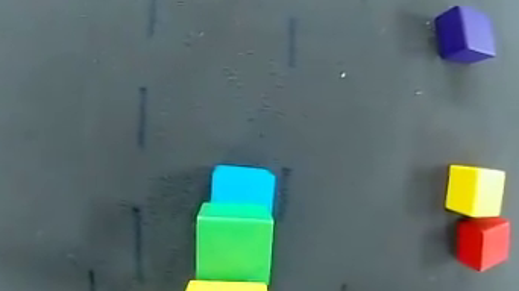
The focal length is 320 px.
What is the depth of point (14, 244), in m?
0.19
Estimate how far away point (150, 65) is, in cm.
17.5
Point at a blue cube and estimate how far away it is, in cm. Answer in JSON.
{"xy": [235, 184], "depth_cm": 15.2}
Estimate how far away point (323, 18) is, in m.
0.17
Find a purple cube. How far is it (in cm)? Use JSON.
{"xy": [466, 38], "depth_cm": 13.7}
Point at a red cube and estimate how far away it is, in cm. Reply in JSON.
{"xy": [483, 240], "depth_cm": 15.3}
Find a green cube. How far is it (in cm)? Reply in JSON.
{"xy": [232, 252], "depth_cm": 12.6}
